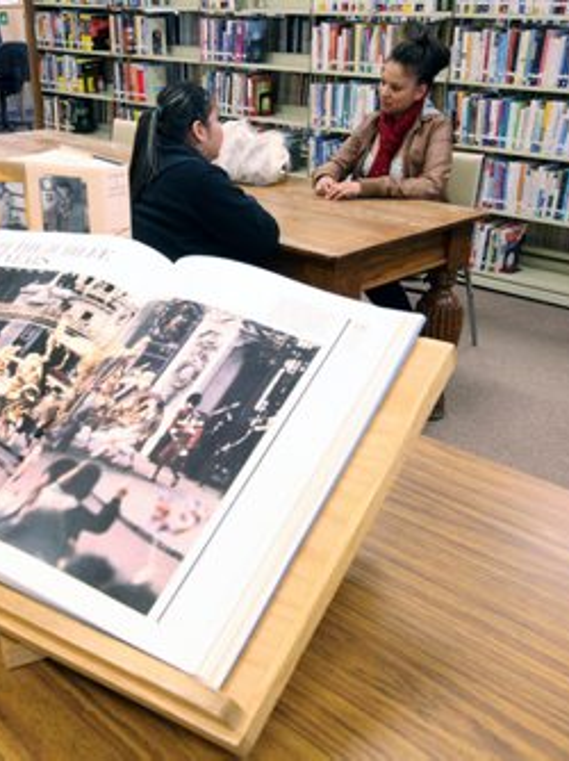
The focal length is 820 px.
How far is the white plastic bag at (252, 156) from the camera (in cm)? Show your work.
Edge pixels: (214, 161), (290, 161)
Real size ≈ 28.7 cm
Size in the image = 290 - 214 = 76 px
Depth = focal length · real size / size in the image = 820 · 28.7 / 76 = 309.7 cm
